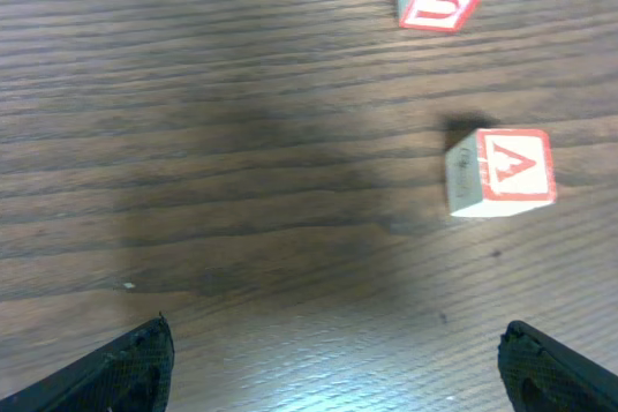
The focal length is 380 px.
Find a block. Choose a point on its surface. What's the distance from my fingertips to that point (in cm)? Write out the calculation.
Where the fingertips would meet: pixel (333, 340), depth ~ 9.5 cm
Block: pixel (499, 160), depth ~ 14.3 cm
Ahead = object depth - fingertip depth = 14.3 - 9.5 = 4.8 cm
Right of the fingertips ~ 6.3 cm
Down from the fingertips ~ -5.2 cm
Total distance = sqrt(ahead**2 + right**2 + down**2) = sqrt(4.8**2 + 6.3**2 + (-5.2)**2) = 9.5 cm
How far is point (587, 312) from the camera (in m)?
0.171
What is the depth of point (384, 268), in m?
0.159
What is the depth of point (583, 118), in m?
0.193
